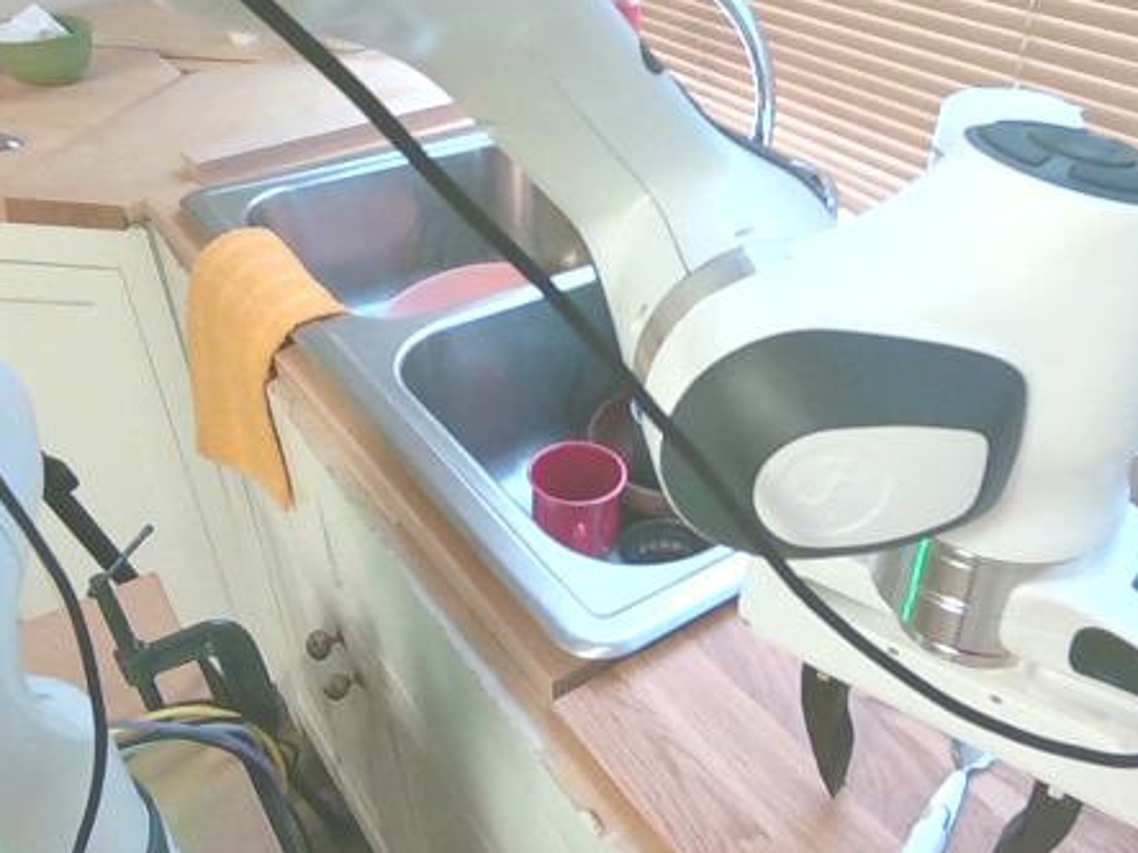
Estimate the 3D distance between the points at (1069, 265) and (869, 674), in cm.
22.2
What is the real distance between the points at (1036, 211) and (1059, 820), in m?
0.275
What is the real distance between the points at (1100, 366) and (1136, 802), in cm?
19.1
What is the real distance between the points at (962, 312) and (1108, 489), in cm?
9.6
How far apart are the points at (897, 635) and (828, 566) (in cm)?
4.1
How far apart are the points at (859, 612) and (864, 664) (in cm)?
2.6
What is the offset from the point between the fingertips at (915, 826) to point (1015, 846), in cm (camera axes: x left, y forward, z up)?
-2.8, -5.3, 1.2
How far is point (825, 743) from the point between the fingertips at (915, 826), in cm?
6.2
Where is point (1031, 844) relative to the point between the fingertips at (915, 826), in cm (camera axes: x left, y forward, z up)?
-3.2, -6.0, 1.6
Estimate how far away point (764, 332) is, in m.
0.289
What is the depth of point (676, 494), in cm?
31.4
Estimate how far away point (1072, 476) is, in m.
0.326
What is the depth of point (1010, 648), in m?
0.363
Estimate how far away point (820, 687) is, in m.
0.481
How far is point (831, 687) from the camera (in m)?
0.476
